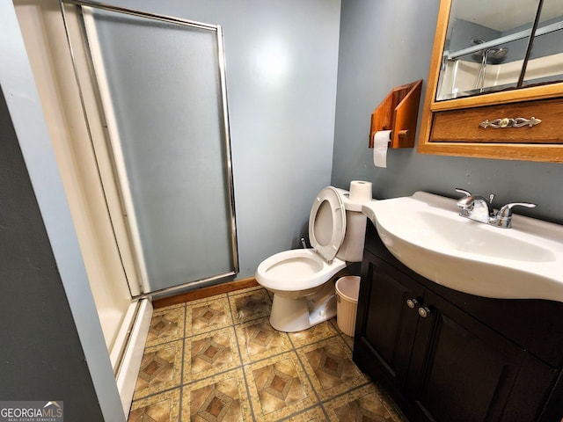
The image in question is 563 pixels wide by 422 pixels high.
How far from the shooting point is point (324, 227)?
1.49m

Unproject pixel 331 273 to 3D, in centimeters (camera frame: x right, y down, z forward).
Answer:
(28, 36, 132)

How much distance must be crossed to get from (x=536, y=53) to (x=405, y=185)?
633 mm

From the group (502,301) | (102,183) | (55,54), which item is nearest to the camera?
(502,301)

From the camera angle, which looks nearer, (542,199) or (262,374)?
(542,199)

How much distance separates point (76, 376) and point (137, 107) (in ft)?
3.95

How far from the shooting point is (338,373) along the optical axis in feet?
3.87

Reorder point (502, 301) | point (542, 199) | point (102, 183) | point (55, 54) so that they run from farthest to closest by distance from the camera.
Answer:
point (102, 183) > point (55, 54) > point (542, 199) > point (502, 301)

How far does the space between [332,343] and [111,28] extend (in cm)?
202

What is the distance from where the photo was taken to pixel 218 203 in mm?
1570

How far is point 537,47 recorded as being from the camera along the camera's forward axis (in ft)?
2.29

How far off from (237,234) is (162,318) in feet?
2.44

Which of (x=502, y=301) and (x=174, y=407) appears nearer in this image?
(x=502, y=301)

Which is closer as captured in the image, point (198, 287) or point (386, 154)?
point (386, 154)

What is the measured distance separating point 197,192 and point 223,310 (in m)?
0.84

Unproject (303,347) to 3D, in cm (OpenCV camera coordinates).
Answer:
(13, 79, 133)

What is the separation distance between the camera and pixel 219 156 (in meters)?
1.48

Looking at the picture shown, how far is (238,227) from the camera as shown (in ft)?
5.53

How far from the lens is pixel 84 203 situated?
1.15 m

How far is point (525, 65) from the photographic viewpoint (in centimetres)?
71

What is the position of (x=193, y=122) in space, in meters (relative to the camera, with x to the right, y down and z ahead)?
(-0.52, -0.52, 1.37)

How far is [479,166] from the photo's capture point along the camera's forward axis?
2.91ft

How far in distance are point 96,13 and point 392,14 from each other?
4.71ft
